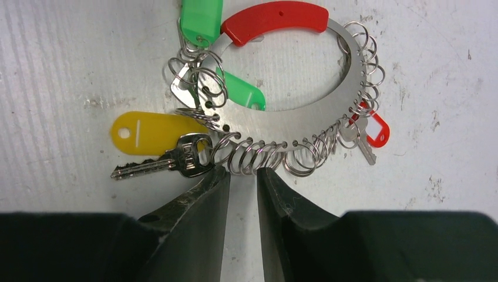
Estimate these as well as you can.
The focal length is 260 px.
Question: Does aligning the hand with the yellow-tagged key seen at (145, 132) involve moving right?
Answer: nope

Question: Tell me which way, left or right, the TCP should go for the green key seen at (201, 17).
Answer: left

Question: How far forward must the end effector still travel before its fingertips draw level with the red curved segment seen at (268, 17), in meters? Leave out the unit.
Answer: 0.075

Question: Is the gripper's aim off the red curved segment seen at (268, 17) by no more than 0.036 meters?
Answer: nope

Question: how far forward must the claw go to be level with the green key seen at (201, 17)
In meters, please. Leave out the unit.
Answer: 0.059

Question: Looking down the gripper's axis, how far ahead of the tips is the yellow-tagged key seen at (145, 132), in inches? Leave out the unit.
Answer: 0.2

